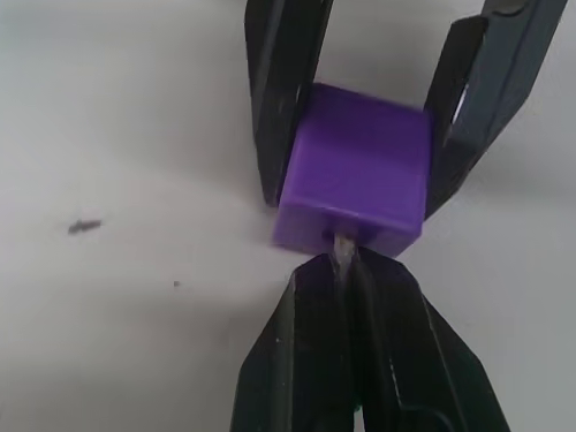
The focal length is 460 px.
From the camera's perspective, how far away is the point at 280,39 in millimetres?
88

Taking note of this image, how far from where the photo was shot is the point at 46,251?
0.353ft

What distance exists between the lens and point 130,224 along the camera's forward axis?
0.112m

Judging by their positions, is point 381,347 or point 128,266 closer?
point 381,347

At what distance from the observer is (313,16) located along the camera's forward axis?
0.284 feet

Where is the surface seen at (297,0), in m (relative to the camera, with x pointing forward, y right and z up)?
(0.086, 0.002, 0.040)

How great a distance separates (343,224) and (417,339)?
0.107 ft

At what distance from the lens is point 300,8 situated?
86 mm

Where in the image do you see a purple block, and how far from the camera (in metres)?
(357, 168), 0.093 metres

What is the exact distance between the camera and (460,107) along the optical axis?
0.088 m

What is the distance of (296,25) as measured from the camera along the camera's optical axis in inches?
3.43

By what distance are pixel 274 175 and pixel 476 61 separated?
4.7cm

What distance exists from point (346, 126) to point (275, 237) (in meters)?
0.030

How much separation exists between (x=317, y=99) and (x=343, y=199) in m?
0.024

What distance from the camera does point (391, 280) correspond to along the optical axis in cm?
7.8

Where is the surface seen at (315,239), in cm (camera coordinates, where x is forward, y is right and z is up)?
(10.1, 0.6, -0.5)

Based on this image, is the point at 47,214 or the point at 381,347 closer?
the point at 381,347

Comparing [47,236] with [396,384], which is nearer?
[396,384]
